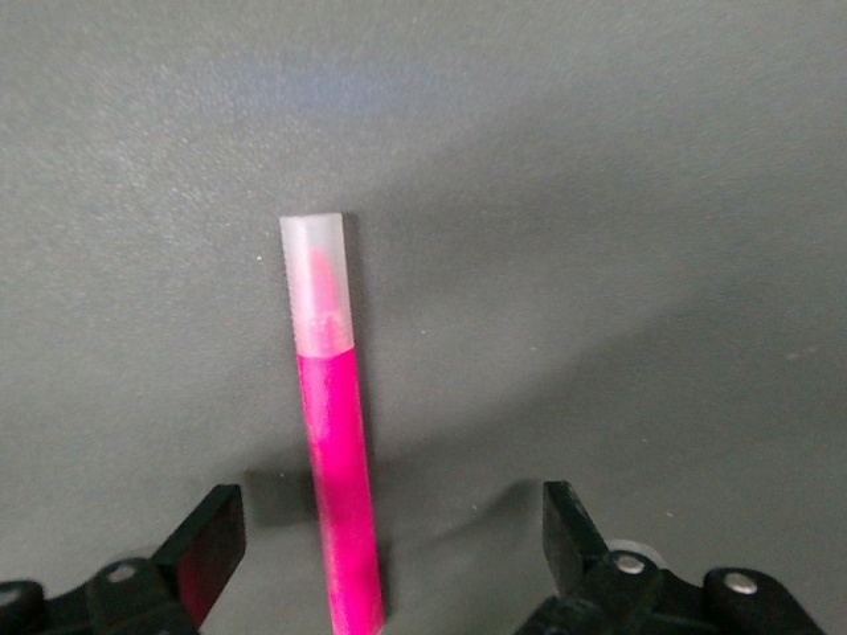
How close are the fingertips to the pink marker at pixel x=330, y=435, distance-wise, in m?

Around 0.042 m.

